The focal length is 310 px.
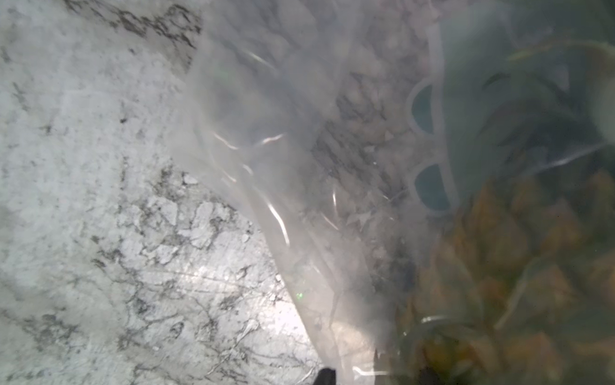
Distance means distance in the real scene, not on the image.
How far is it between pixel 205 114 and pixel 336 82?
0.055 meters

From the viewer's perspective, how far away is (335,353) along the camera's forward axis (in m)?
0.154

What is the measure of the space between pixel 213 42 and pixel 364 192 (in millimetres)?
82

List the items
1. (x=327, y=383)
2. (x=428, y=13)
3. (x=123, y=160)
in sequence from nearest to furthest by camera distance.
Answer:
1. (x=327, y=383)
2. (x=428, y=13)
3. (x=123, y=160)

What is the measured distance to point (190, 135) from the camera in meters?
0.142

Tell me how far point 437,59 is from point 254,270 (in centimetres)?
11.9

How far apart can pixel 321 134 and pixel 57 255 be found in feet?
0.400

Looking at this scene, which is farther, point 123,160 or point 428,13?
point 123,160

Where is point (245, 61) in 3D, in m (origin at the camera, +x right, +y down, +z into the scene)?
(-0.023, -0.048, 0.134)

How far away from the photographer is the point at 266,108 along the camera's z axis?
13.7 cm

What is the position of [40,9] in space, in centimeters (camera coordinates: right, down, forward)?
(-9.3, -6.1, 13.8)

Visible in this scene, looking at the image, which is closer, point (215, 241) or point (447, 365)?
point (447, 365)

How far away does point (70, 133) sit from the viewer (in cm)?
14.6

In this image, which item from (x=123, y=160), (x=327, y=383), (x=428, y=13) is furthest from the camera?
(x=123, y=160)

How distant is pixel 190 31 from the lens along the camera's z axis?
5.27 inches

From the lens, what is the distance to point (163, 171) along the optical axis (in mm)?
146

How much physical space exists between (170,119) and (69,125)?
38mm

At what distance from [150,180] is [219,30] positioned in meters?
0.064

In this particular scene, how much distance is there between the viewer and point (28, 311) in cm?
16.2

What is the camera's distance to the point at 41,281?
0.159 m

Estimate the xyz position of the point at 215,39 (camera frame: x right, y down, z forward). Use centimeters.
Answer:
(-3.3, -5.5, 13.4)

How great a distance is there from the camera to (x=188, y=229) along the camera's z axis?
150mm
